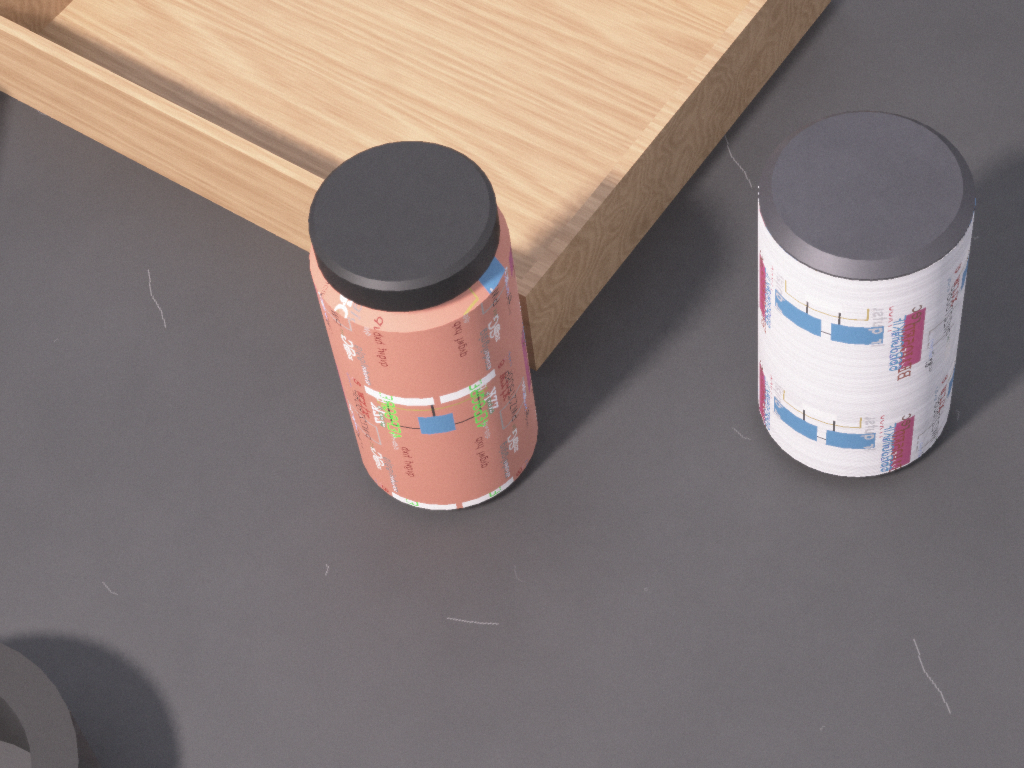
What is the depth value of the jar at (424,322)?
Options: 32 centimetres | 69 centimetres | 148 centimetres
69 centimetres
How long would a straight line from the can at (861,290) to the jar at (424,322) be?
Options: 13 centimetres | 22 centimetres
13 centimetres
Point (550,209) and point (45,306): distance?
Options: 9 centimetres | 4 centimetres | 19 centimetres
19 centimetres
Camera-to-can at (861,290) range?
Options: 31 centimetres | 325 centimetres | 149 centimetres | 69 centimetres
69 centimetres
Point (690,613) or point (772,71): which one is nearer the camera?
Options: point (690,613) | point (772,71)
point (690,613)
